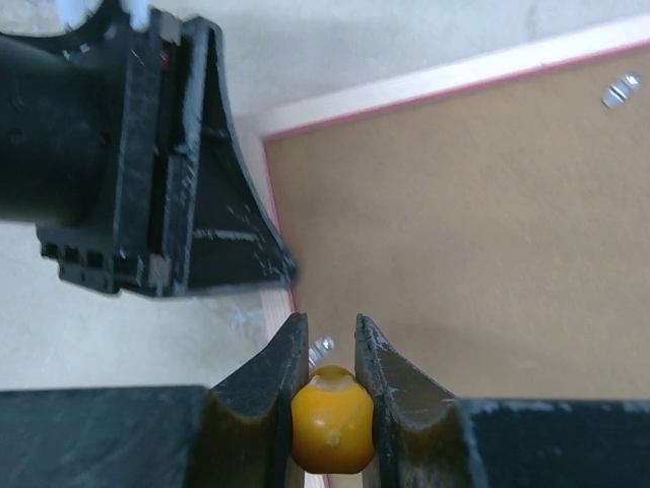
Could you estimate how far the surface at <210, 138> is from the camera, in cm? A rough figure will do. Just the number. 17
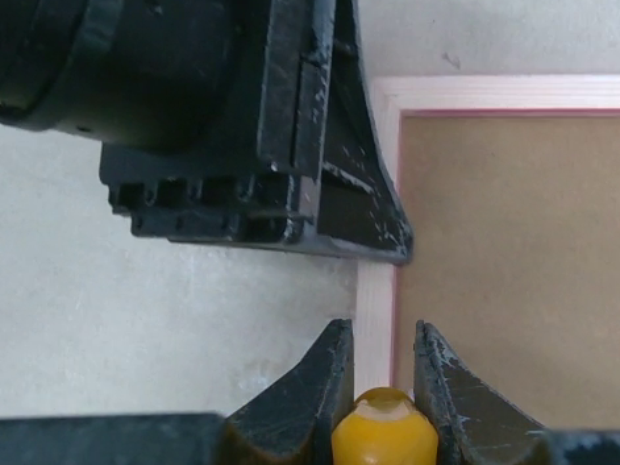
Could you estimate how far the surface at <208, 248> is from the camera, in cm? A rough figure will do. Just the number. 26
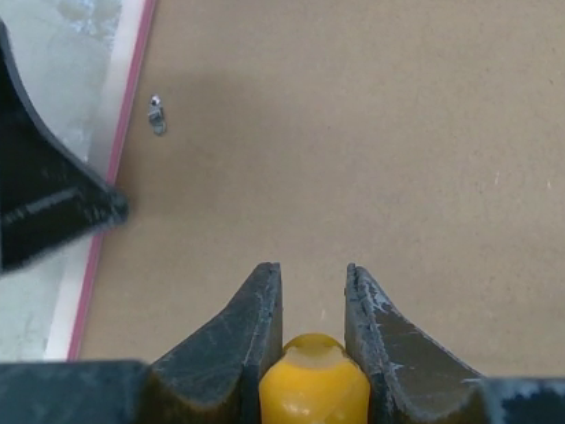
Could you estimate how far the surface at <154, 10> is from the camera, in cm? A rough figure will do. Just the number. 32
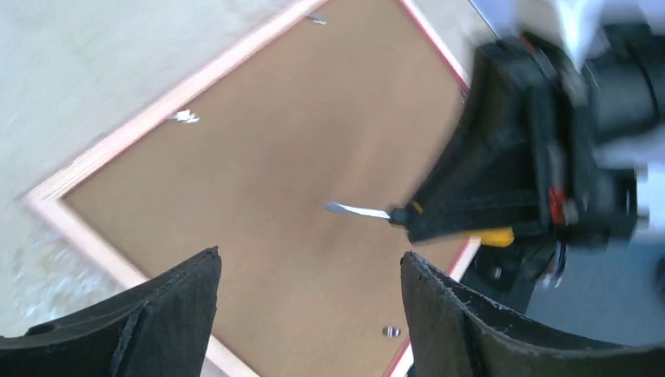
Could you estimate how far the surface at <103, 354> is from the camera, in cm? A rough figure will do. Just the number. 7
